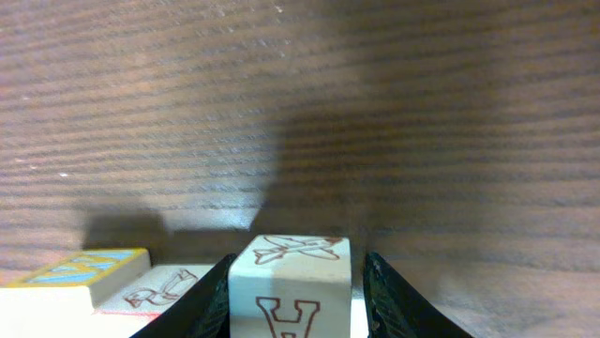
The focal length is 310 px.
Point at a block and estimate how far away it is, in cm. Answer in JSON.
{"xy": [291, 276], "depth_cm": 7.7}
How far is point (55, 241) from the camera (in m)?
0.117
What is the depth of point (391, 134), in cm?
9.4
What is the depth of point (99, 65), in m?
0.107
